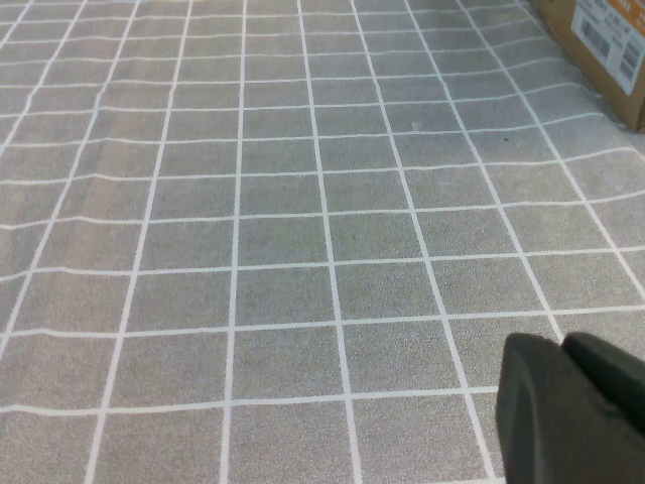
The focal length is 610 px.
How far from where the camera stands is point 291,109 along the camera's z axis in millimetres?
416

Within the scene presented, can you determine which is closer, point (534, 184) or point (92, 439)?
point (92, 439)

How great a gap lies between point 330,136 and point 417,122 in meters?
0.06

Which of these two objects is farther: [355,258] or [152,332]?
[355,258]

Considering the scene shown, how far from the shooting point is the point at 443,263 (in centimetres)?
30.5

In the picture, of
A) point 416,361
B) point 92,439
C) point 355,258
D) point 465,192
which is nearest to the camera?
point 92,439

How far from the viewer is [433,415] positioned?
9.48 inches

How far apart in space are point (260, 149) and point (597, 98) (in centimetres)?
23.3

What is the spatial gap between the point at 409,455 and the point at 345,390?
3.6 centimetres

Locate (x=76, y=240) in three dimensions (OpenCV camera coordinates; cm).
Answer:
(-12.5, -0.8, 31.7)

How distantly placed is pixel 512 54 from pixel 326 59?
142 millimetres

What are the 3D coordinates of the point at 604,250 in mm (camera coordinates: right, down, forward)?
(144, -3, 311)

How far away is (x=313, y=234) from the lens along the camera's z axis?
0.32 meters

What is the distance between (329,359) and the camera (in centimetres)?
26.1

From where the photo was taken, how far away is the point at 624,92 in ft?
1.30

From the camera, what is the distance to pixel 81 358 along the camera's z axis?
262 mm

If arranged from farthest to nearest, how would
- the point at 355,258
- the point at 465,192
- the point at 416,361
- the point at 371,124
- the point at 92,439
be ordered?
the point at 371,124, the point at 465,192, the point at 355,258, the point at 416,361, the point at 92,439

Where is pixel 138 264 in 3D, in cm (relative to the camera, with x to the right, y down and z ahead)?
(-8.9, 0.4, 30.4)

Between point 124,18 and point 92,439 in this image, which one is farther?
point 124,18

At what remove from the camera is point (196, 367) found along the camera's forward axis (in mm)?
258

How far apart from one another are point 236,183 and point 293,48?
0.588 feet

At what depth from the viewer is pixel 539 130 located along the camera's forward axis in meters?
0.39

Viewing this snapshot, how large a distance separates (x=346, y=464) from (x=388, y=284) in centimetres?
9.5
